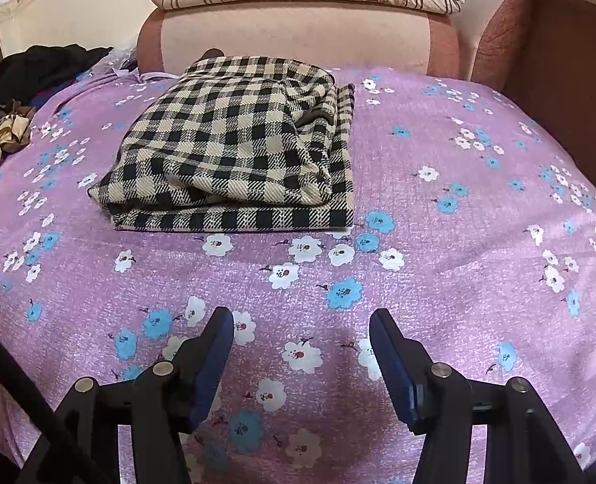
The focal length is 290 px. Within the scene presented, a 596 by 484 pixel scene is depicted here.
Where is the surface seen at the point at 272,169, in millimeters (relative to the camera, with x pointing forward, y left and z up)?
(222, 20, 58)

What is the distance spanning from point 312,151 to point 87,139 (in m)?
0.388

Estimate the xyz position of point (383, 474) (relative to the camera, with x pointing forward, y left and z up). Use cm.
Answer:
(10.1, -4.2, -11.5)

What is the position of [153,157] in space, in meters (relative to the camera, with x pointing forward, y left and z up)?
(0.193, 0.112, 0.064)

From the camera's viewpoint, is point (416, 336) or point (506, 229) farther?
point (506, 229)

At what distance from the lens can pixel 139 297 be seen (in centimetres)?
17.0

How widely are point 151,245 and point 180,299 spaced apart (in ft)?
0.203

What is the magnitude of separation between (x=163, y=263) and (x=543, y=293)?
290mm

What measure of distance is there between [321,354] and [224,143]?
0.189 m

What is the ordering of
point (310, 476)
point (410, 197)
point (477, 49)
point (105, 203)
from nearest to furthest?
point (310, 476) → point (105, 203) → point (410, 197) → point (477, 49)

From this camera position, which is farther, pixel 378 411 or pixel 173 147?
pixel 173 147

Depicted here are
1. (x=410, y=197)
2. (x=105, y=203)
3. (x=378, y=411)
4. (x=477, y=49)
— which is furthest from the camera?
(x=477, y=49)

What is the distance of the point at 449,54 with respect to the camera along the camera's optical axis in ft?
1.719

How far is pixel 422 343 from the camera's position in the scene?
147 millimetres

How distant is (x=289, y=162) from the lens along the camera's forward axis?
0.717 ft

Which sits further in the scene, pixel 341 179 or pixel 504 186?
pixel 504 186

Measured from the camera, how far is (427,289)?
0.567 feet

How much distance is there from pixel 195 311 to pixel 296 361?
0.224 ft

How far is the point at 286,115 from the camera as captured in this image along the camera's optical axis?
0.755 ft

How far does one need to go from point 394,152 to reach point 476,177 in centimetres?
9.7

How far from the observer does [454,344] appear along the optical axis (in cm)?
14.3

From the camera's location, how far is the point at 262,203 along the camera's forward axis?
20.3cm

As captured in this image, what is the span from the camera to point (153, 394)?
0.207 ft
